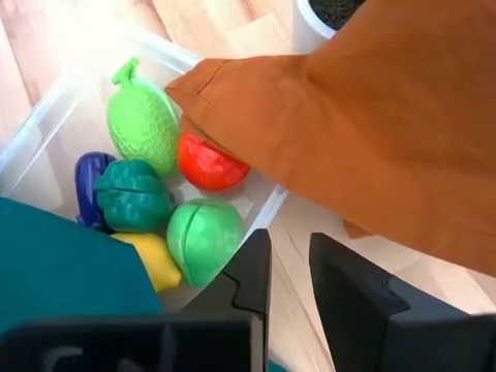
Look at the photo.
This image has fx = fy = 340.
### If the items were numbered upward starting from the bottom of the picture, which of the small knobbly green toy vegetable at pixel (143, 118) or the lumpy green toy vegetable at pixel (135, 205) gets the larger number?
the small knobbly green toy vegetable

### Suppose someone pokes the orange cloth at pixel (415, 125) so it slides right in the picture; does it go away from the centre or toward the centre of the frame?
away from the centre

### Say the orange cloth at pixel (415, 125) is blown leftward. Does it drift toward the edge or the middle of the image?
the middle

### Suppose the image is cut down the middle and the two halves trade places. Would the small knobbly green toy vegetable at pixel (143, 118) then sit in the left-hand half?
no

